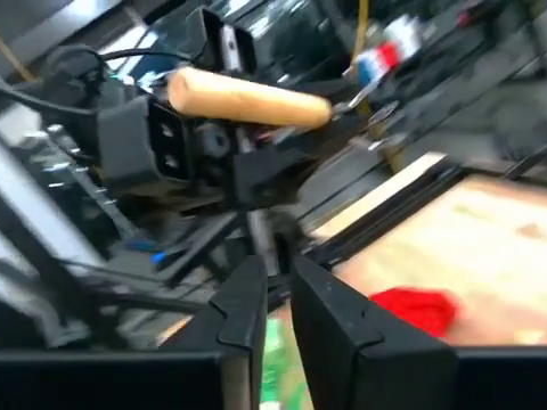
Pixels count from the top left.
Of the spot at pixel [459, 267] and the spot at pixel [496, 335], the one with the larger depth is the spot at pixel [459, 267].
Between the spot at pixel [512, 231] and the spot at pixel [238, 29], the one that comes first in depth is the spot at pixel [238, 29].
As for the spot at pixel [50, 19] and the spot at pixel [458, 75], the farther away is the spot at pixel [458, 75].
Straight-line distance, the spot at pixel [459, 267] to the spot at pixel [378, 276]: 128mm.
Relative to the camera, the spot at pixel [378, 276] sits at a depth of 643mm.
